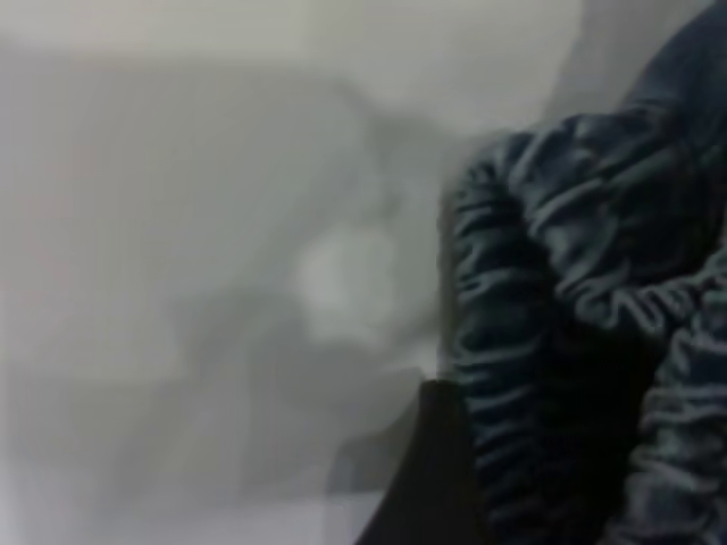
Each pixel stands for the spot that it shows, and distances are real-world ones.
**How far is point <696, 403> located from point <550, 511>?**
approx. 1.4 in

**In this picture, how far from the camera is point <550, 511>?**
approx. 4.8 in

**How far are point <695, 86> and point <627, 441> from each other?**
approx. 2.6 in

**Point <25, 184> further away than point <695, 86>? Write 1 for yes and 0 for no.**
0

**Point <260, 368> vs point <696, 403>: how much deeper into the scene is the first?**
approx. 0.8 in

